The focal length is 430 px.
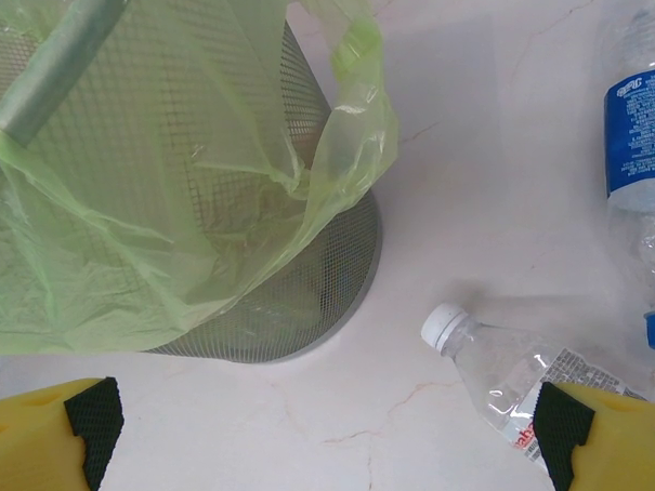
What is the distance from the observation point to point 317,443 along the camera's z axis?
0.318 meters

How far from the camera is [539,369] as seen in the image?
0.226m

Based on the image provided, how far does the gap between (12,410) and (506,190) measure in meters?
0.329

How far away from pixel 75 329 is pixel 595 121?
0.363 m

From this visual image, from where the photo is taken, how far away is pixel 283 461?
323 mm

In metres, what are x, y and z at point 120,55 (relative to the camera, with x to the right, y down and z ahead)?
(-0.054, -0.050, 0.110)

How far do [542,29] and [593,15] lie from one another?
0.037 meters

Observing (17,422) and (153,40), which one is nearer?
(17,422)

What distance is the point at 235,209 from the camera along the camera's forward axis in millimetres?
171

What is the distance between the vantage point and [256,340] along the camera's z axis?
0.283 metres

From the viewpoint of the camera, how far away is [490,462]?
26.9 cm

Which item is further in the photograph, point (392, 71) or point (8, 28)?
point (392, 71)

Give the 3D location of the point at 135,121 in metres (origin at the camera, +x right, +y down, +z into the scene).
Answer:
(-0.055, -0.035, 0.121)

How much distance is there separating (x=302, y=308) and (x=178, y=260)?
139 millimetres

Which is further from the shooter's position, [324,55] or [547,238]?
[324,55]

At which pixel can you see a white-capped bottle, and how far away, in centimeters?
(502,380), 23.3 centimeters

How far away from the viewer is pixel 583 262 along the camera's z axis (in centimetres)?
29.0

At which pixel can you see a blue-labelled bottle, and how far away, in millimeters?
[638,142], 259 millimeters

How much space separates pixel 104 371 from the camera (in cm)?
42.9
